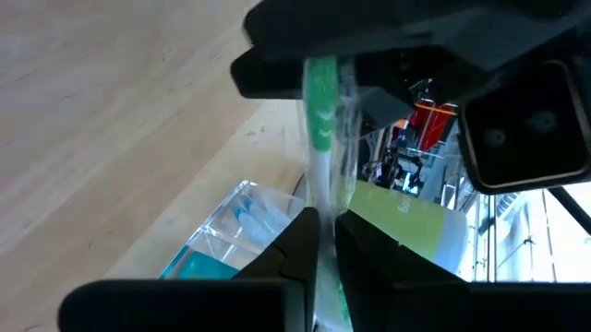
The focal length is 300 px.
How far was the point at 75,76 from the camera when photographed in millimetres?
109

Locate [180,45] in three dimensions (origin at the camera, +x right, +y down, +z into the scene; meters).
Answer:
(-0.059, -0.062, 0.151)

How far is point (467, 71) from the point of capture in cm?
12.2

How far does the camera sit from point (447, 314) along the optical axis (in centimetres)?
4.0

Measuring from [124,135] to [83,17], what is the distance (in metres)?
0.050

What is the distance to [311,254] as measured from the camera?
0.070 metres

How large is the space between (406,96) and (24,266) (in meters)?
0.167

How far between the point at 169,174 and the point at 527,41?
0.169 metres

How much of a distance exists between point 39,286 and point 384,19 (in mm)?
160

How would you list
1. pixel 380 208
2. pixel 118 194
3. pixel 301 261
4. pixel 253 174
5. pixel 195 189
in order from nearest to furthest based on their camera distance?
pixel 301 261, pixel 118 194, pixel 195 189, pixel 253 174, pixel 380 208

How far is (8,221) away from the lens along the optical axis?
4.09 inches

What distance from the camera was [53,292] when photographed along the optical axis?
127mm

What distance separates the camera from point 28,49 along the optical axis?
0.094 meters

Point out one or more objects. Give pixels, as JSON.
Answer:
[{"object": "wrapped green toothbrush", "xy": [322, 111]}]

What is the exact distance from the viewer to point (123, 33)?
0.399 ft

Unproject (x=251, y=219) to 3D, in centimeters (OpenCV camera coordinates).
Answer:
(-3.7, 4.2, 24.5)

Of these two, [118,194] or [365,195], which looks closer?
[118,194]

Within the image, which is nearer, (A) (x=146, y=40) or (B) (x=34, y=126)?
(B) (x=34, y=126)
